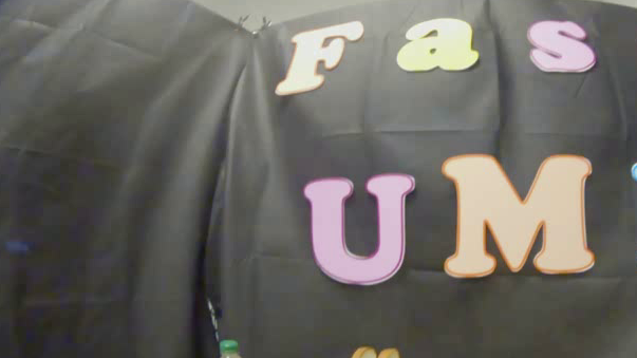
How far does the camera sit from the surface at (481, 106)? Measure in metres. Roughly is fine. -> 0.71 metres
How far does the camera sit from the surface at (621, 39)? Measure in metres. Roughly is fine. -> 0.58 metres
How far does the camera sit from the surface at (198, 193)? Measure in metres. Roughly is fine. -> 0.99 metres
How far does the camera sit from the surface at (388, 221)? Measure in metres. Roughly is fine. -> 0.75 metres
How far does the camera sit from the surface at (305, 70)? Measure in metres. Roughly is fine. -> 0.99 metres
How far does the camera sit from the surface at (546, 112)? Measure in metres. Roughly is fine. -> 0.64 metres
